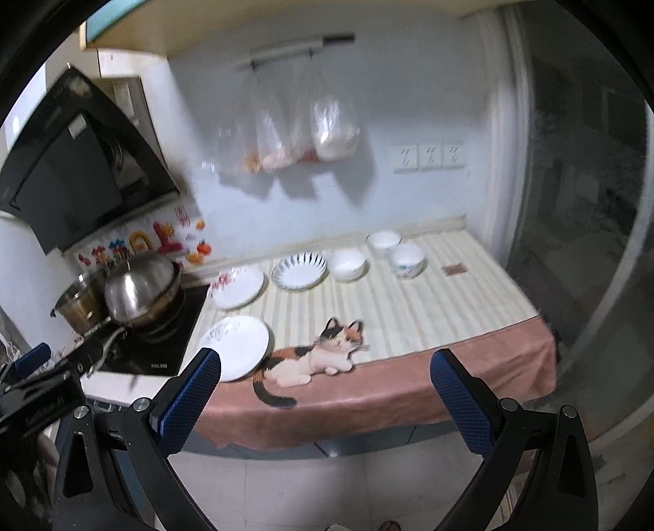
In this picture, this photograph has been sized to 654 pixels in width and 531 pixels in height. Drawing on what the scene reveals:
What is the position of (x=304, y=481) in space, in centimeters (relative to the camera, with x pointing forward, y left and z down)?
(88.5, 9.9, 94.5)

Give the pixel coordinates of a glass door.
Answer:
[593, 204]

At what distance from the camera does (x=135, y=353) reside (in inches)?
25.43

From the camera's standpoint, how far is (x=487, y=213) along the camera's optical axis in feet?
2.42

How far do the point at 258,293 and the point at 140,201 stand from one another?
0.52 metres

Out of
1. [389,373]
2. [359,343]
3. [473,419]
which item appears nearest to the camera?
[473,419]

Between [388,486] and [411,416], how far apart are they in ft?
2.19

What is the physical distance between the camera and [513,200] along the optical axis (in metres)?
0.63

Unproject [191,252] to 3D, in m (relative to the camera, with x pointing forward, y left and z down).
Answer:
(0.880, 0.518, -0.097)

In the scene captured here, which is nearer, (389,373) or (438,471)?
(389,373)

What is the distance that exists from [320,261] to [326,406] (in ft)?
1.66

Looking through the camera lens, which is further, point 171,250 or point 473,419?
point 171,250

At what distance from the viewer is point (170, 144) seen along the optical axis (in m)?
0.62

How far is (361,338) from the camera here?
0.59 m

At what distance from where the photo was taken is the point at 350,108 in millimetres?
541

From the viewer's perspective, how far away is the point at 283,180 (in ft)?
2.46

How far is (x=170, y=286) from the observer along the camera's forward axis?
2.149ft

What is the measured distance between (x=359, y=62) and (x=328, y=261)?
0.65 metres
